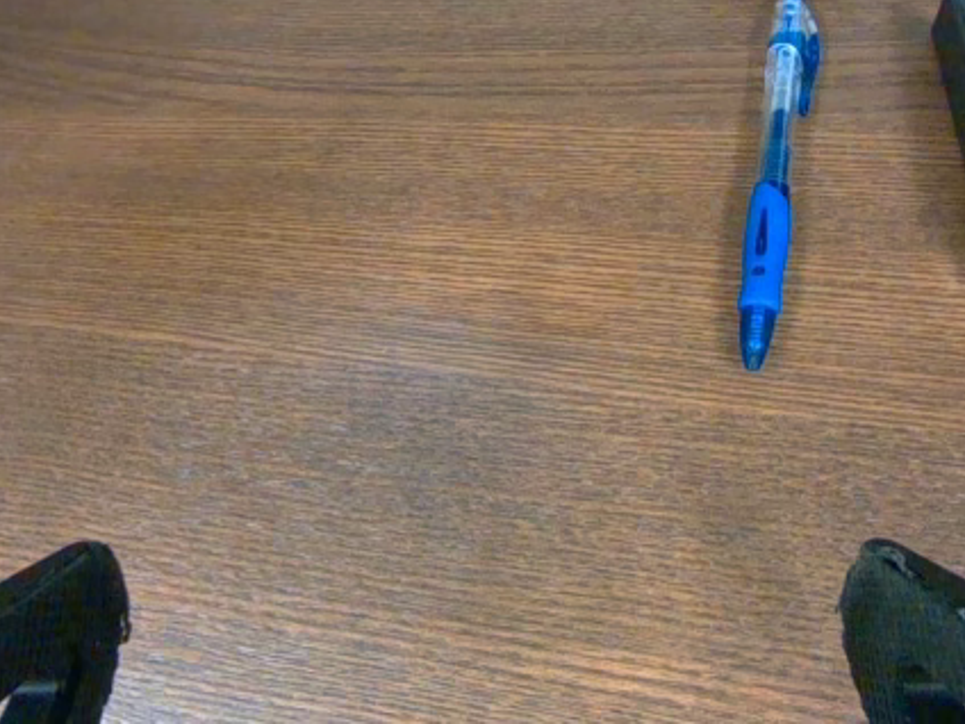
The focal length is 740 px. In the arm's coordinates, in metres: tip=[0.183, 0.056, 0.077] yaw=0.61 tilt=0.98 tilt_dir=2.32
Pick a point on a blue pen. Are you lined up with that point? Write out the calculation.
Blue pen: pixel (793, 60)
Where the gripper would land, going straight down: (564, 648)
Offset right in the image ≈ 0.080 m
Offset up in the image ≈ 0.169 m
Image right, in the arm's axes = (cos(yaw), sin(yaw)) = (cos(0.61), sin(0.61)) = (0.820, 0.573)
Image up, in the arm's axes = (-sin(yaw), cos(yaw)) = (-0.573, 0.820)
Move = offset right × image right + offset up × image up = 0.080 × (0.820, 0.573) + 0.169 × (-0.573, 0.820) = (-0.031, 0.184) m
Target = tip + move = (0.183, 0.056) + (-0.031, 0.184) = (0.152, 0.240) m
Length of the move = √((-0.031)² + 0.184²) = 0.187 m
Lined up (within 0.02 m)? 0.187 ≥ 0.02, so no
